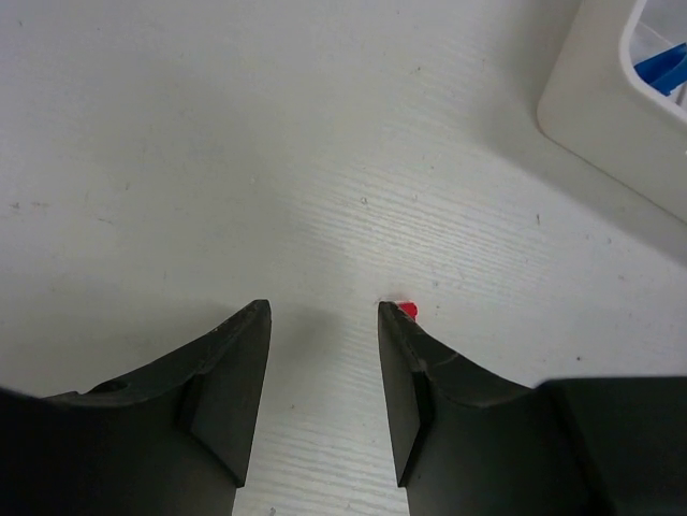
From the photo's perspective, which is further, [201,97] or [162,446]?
[201,97]

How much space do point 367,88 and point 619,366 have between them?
189 mm

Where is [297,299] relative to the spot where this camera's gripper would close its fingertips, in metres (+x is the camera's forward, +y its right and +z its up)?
(0.032, -0.015, 0.001)

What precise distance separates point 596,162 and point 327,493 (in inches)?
8.04

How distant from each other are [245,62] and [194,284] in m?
0.097

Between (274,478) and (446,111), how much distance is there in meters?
0.183

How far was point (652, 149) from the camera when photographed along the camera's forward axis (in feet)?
0.588

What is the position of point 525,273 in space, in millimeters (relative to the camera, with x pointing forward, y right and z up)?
(206, 88, -5)

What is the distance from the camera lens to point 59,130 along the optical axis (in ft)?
0.538

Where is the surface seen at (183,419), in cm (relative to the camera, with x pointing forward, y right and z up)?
(6.9, -2.7, -2.6)

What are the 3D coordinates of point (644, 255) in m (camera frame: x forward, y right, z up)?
(0.222, 0.159, 0.005)

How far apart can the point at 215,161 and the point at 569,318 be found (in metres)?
0.185

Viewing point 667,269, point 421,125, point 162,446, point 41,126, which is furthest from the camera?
point 667,269

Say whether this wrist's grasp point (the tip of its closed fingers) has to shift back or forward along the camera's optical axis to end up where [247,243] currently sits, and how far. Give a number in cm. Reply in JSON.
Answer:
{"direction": "forward", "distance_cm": 2.8}

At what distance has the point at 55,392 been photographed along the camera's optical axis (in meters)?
0.160

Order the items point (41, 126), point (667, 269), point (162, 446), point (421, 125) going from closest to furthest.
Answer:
1. point (162, 446)
2. point (41, 126)
3. point (421, 125)
4. point (667, 269)

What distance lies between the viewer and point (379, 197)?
191mm

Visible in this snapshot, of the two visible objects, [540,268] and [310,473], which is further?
[540,268]

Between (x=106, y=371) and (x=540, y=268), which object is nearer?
(x=106, y=371)

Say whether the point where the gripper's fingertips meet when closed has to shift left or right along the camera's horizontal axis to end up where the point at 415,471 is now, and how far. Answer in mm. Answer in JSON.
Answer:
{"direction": "right", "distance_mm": 20}

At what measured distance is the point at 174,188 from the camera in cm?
17.2

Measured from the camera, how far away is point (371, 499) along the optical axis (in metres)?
0.185

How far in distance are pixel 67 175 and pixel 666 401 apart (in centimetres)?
19.4

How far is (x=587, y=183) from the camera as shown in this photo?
0.215 meters

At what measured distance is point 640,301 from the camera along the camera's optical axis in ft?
0.722

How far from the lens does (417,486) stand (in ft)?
0.282

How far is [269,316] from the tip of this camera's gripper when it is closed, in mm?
27
